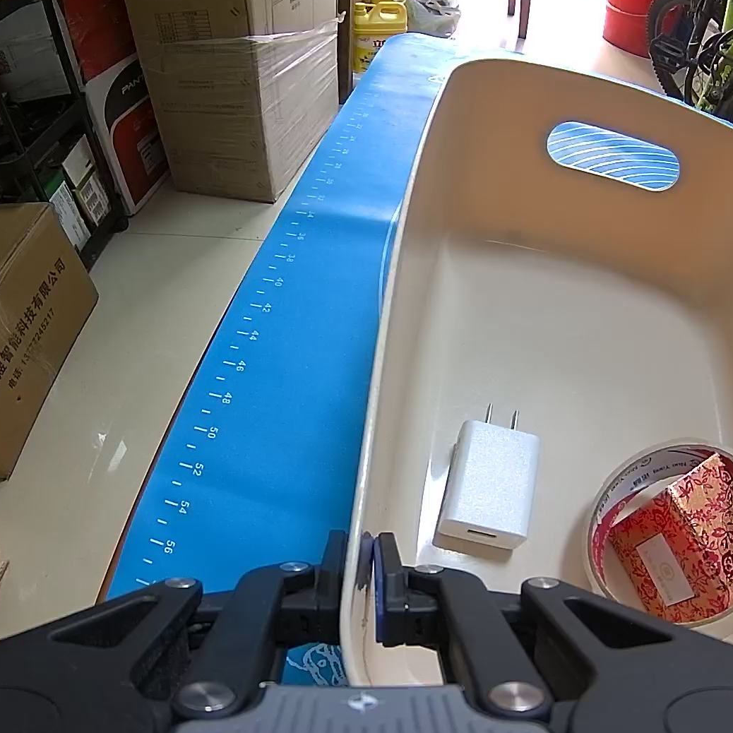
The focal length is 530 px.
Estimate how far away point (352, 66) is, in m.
1.116
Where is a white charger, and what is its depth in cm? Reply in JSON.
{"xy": [486, 492], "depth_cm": 20.7}
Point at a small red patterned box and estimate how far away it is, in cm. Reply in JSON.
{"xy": [688, 542], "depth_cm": 16.9}
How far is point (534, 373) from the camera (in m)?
0.260
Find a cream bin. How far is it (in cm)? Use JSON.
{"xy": [609, 98], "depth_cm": 21.6}
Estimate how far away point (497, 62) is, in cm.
21.1
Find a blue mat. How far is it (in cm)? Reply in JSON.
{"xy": [286, 351], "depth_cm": 26.8}
